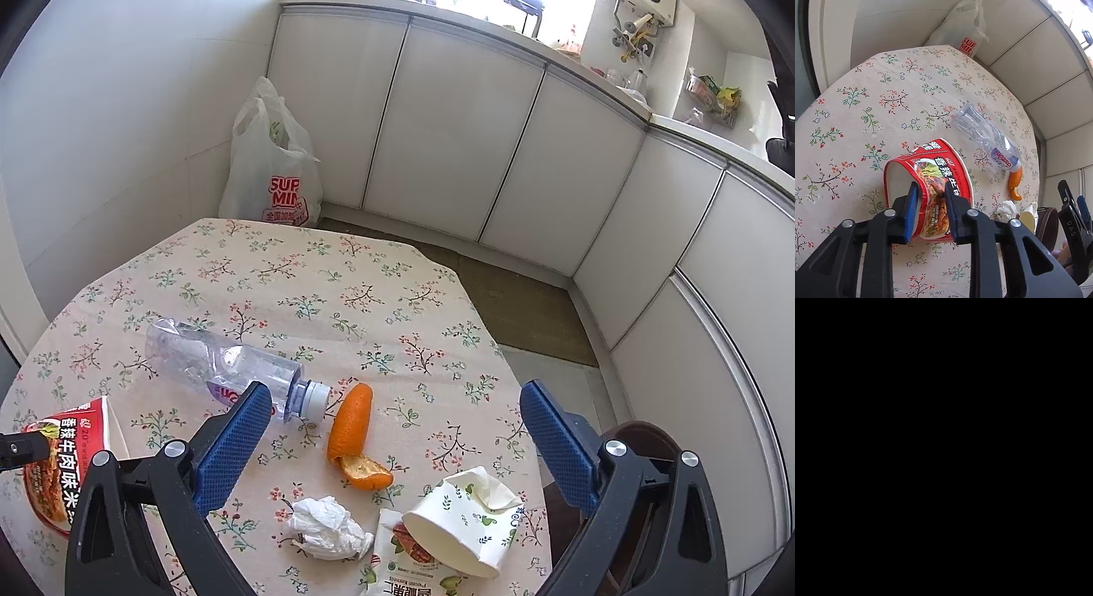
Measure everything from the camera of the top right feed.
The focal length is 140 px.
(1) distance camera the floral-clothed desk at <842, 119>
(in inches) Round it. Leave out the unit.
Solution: 7
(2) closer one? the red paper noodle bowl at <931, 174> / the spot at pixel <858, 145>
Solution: red paper noodle bowl at <931, 174>
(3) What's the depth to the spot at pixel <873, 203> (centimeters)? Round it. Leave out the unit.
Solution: 16
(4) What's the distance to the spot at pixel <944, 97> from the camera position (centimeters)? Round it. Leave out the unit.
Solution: 28
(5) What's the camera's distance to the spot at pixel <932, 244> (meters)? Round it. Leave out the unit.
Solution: 0.18
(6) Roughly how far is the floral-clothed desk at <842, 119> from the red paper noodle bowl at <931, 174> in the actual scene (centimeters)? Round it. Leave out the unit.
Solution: 16
